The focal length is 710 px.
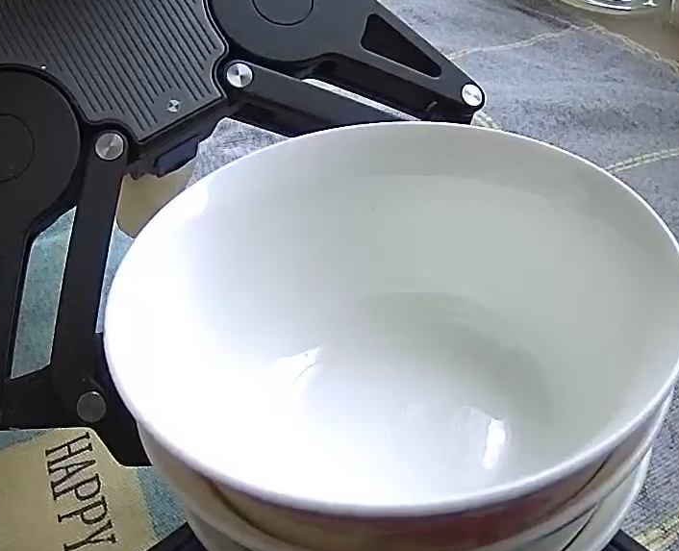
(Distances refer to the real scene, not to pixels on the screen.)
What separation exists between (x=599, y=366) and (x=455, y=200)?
0.160ft

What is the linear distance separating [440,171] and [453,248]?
1.7cm

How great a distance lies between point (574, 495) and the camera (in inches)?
3.84

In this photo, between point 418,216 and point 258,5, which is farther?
point 258,5

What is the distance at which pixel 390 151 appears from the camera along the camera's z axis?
0.16 m

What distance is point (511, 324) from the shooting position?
15.1 centimetres

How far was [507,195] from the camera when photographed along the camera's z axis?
152mm

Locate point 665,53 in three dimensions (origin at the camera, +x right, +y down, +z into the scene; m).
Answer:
(0.209, -0.152, 0.422)

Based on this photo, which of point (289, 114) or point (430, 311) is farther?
point (289, 114)

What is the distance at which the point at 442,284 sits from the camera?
0.16m

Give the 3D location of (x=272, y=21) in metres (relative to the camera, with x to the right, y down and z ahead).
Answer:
(-0.019, -0.071, 0.191)

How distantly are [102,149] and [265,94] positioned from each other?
1.78 inches

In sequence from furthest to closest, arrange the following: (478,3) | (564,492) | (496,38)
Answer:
(478,3) > (496,38) > (564,492)

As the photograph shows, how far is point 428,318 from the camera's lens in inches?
6.16

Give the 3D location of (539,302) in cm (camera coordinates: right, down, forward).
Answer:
(4.2, 0.5, 14.7)

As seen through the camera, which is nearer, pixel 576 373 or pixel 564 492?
pixel 564 492

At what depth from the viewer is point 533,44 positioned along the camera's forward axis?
1.396 ft

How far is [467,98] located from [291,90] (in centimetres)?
5.4

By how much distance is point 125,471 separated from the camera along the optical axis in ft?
0.70

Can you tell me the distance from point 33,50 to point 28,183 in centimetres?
3.5

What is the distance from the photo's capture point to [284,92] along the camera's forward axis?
18.8cm

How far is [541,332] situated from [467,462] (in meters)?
0.03

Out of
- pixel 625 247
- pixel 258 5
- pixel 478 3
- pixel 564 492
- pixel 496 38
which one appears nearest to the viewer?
pixel 564 492
